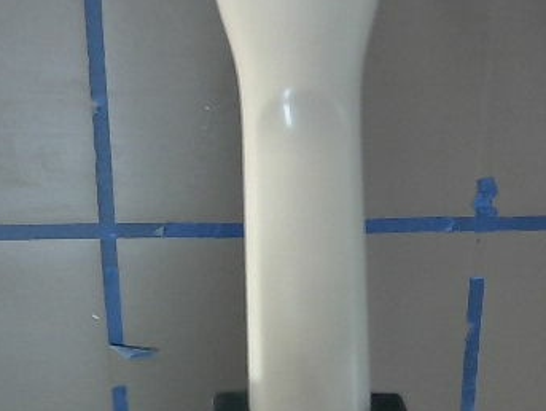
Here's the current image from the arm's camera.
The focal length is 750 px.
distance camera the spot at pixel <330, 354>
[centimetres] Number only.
14.0
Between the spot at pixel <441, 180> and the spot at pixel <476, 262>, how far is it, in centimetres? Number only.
6.3
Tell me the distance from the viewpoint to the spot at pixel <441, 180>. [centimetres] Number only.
48.1
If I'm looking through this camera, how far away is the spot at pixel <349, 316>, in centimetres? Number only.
14.2
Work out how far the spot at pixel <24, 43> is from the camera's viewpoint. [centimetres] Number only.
43.7
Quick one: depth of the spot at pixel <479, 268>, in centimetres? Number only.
50.2
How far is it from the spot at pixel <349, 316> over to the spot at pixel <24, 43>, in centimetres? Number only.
35.6
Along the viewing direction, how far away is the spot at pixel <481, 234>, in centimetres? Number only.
49.5
